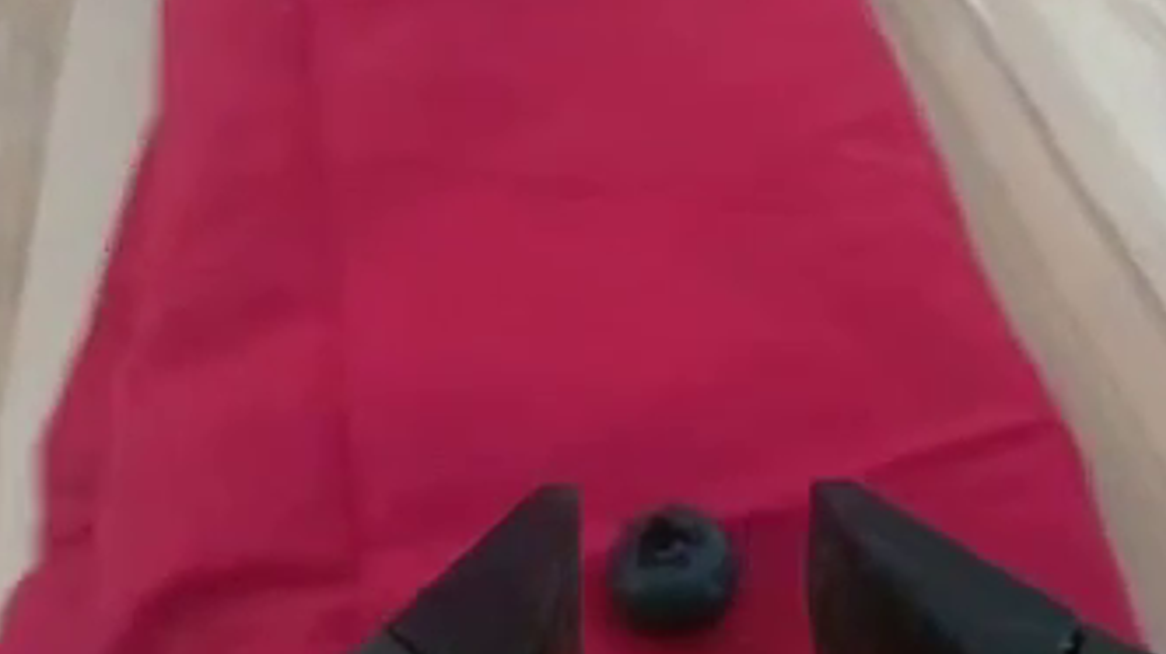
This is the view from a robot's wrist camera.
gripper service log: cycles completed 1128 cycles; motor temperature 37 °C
Compute the depth of the red cloth @ column 519, row 218 in camera coordinates.
16.8 centimeters

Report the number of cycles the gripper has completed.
1128 cycles

Width of the small dark berry @ column 674, row 561 greater than 3 centimeters? Answer yes or no.
no

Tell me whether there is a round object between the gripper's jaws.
Yes, there is a round object between the jaws.

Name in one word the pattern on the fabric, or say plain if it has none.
Plain

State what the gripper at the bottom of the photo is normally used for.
It is normally used for grasping and picking up objects.

What distance is the small dark berry @ column 674, row 561 from the camera at?
12.9 centimeters

